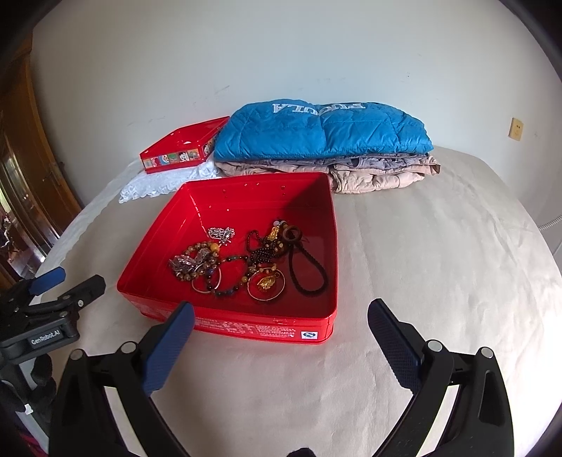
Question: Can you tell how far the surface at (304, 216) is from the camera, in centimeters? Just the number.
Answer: 34.7

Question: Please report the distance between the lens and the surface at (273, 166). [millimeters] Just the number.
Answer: 424

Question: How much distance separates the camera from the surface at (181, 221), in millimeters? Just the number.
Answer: 345

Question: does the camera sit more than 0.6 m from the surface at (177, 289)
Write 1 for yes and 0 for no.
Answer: 0

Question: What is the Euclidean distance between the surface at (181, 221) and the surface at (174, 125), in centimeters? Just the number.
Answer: 57.3

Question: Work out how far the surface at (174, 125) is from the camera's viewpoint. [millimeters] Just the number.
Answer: 670

